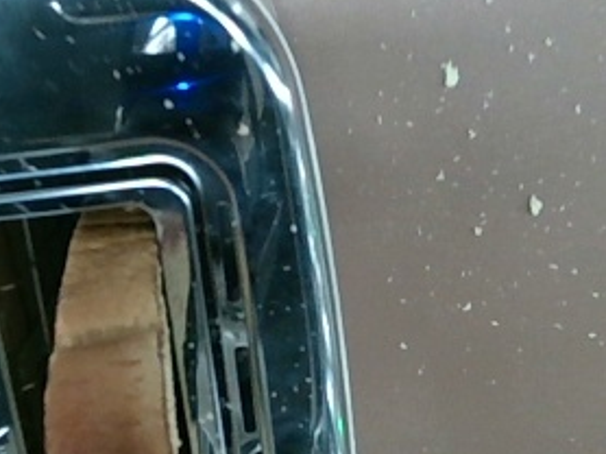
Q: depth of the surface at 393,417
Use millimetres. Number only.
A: 388
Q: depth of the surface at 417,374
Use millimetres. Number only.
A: 382
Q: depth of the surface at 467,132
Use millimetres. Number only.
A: 348
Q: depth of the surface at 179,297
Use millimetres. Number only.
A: 167
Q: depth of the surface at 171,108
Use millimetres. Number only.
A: 153
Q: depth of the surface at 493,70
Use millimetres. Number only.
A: 341
